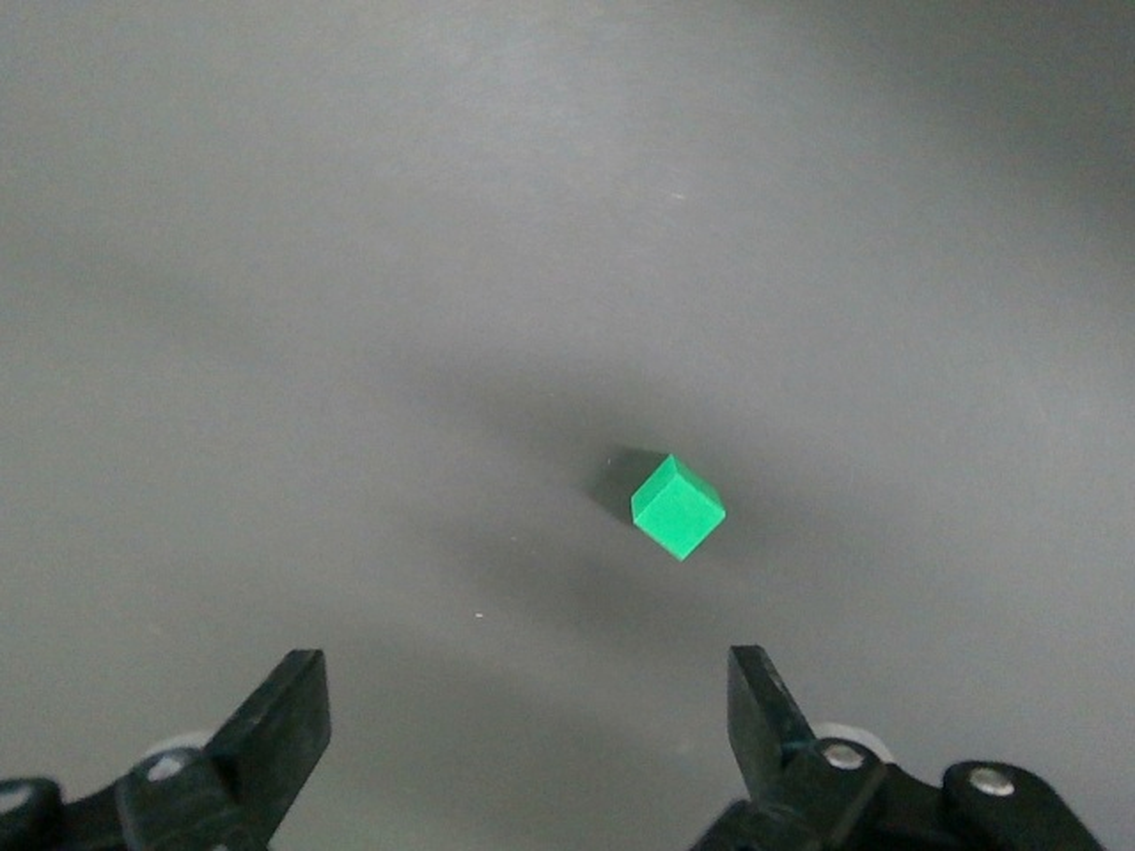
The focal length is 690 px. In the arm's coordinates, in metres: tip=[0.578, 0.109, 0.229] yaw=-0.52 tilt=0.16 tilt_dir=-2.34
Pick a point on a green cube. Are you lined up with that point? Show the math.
Green cube: at (676, 506)
Spot straight below the gripper: (570, 444)
Offset right in the picture ≈ 0.057 m
Offset up in the picture ≈ -0.026 m
Picture right, in the arm's axes = (cos(yaw), sin(yaw)) = (cos(-0.52), sin(-0.52)) = (0.868, -0.497)
Picture up, in the arm's axes = (-sin(yaw), cos(yaw)) = (0.497, 0.868)
Move = offset right × picture right + offset up × picture up = 0.057 × (0.868, -0.497) + (-0.026) × (0.497, 0.868) = (0.037, -0.051) m
New position = tip + move = (0.578, 0.109) + (0.037, -0.051) = (0.615, 0.058) m
Length of the move = √(0.037² + (-0.051)²) = 0.063 m
Lined up (within 0.02 m)? 0.063 ≥ 0.02, so no
